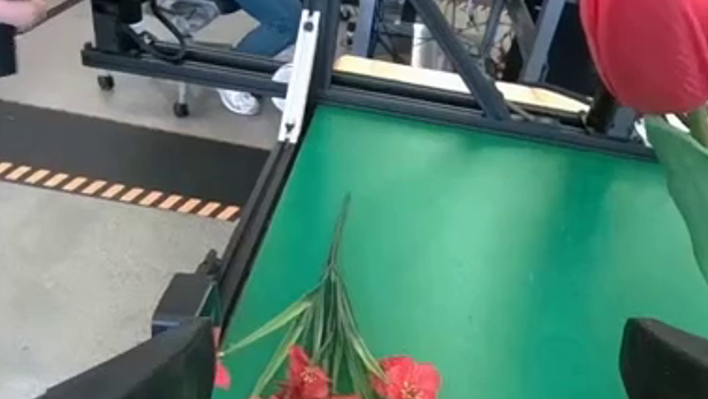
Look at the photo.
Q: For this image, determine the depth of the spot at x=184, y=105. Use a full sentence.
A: In camera coordinates, the spot at x=184, y=105 has a depth of 268.1 centimeters.
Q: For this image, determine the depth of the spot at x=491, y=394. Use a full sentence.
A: In camera coordinates, the spot at x=491, y=394 has a depth of 40.1 centimeters.
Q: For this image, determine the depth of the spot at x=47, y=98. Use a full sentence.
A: In camera coordinates, the spot at x=47, y=98 has a depth of 259.2 centimeters.
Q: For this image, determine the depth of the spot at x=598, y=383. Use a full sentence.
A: In camera coordinates, the spot at x=598, y=383 has a depth of 42.1 centimeters.
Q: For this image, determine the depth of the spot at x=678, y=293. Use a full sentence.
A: In camera coordinates, the spot at x=678, y=293 has a depth of 52.6 centimeters.
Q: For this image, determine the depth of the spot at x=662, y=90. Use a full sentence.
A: In camera coordinates, the spot at x=662, y=90 has a depth of 14.0 centimeters.
